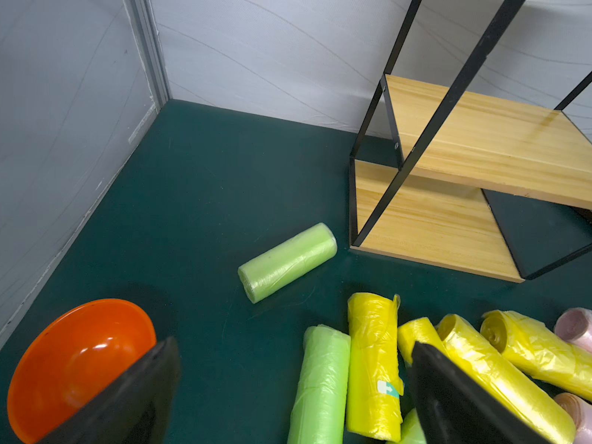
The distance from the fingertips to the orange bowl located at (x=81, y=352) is 28.1 centimetres.
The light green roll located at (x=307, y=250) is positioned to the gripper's right.
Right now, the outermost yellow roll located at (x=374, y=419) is 20.9 centimetres from the gripper tips.
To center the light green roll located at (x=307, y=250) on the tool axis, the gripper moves 1.6 centimetres right and 10.4 centimetres down.
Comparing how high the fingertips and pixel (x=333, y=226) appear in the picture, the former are lower.
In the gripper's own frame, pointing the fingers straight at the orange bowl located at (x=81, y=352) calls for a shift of 21.7 centimetres left and 14.2 centimetres down.
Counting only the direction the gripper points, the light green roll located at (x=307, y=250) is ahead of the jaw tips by 22.3 centimetres.
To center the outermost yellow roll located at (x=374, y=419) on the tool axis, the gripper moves 7.5 centimetres right and 18.2 centimetres down.
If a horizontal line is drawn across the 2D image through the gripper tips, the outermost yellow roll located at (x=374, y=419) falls below it.
